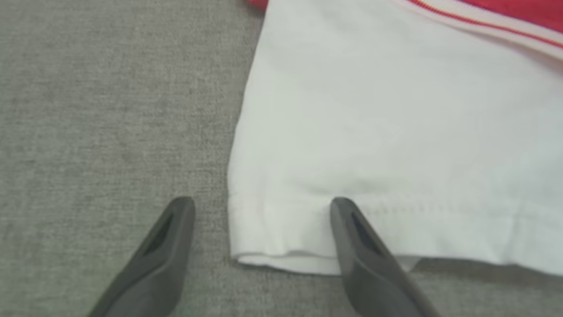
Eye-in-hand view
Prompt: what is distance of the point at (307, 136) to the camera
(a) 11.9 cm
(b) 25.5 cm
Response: a

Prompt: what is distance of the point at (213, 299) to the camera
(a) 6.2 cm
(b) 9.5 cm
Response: b

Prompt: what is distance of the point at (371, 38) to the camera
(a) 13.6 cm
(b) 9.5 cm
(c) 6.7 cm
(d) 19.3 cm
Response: a

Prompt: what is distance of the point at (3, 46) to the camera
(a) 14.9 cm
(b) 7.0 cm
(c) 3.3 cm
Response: a

